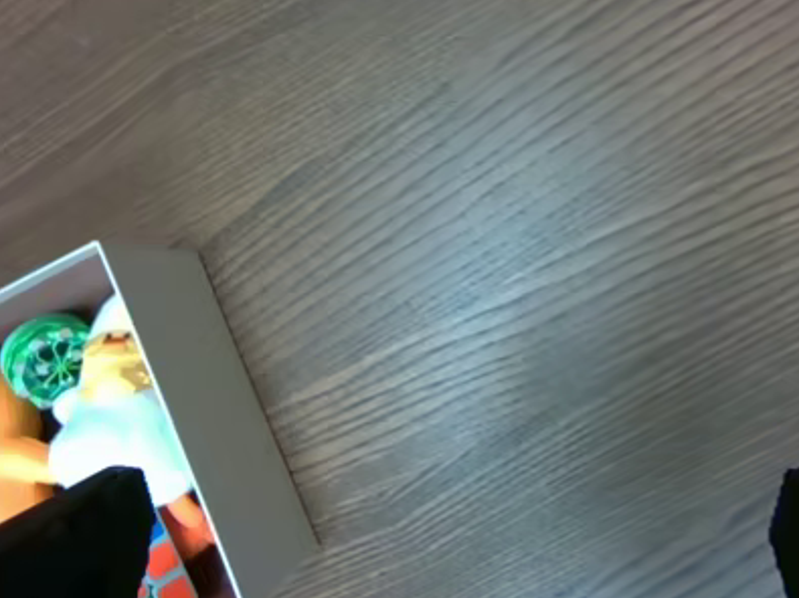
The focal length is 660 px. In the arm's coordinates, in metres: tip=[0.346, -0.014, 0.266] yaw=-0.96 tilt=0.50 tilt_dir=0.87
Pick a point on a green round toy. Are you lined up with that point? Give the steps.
Green round toy: at (41, 356)
Spot straight below the gripper: (521, 355)
Gap right in the picture ~ -0.274 m
Gap up in the picture ~ -0.004 m
Picture right, in the arm's axes = (cos(yaw), sin(yaw)) = (cos(-0.96), sin(-0.96)) = (0.574, -0.819)
Picture up, in the arm's axes = (-sin(yaw), cos(yaw)) = (0.819, 0.574)
Move = gap right * picture right + gap up * picture up = -0.274 * (0.574, -0.819) + (-0.004) * (0.819, 0.574) = (-0.161, 0.222) m
New position = tip + move = (0.346, -0.014) + (-0.161, 0.222) = (0.185, 0.208) m
Distance to move = sqrt((-0.161)**2 + 0.222**2) = 0.274 m
Lined up (within 0.02 m)? 0.274 >= 0.02, so no
